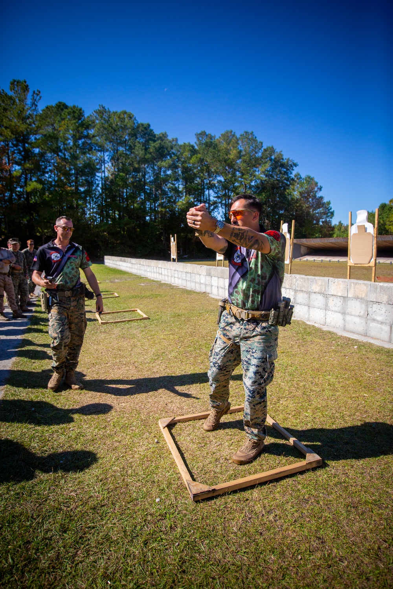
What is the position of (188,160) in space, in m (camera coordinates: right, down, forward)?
(-1.25, -20.94, 48.75)

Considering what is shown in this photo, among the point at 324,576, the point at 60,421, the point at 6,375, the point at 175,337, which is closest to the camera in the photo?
the point at 324,576

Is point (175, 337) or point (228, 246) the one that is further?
point (175, 337)

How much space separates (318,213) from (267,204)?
20392 mm

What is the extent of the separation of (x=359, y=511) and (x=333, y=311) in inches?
203

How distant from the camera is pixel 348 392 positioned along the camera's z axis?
394 cm

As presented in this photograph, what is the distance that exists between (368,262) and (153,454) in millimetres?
7521

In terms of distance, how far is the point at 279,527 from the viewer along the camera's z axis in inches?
80.0

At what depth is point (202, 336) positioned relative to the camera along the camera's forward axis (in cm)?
649

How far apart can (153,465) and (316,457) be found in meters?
1.36

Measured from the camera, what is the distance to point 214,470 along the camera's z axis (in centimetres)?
257

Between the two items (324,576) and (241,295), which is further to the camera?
(241,295)

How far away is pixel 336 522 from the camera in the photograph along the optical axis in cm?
208

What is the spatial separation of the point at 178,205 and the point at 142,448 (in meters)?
45.5

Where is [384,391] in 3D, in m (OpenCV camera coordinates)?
(2.37, 1.22, 3.94)

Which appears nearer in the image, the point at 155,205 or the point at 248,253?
the point at 248,253

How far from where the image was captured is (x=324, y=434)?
306 cm

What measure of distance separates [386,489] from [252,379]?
4.18ft

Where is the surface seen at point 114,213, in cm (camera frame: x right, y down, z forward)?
(-1154, -1143, 4416)

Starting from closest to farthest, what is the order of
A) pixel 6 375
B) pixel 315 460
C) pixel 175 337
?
pixel 315 460 < pixel 6 375 < pixel 175 337

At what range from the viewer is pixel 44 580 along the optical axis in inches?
68.8

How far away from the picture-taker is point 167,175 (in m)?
46.8

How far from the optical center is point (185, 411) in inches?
141
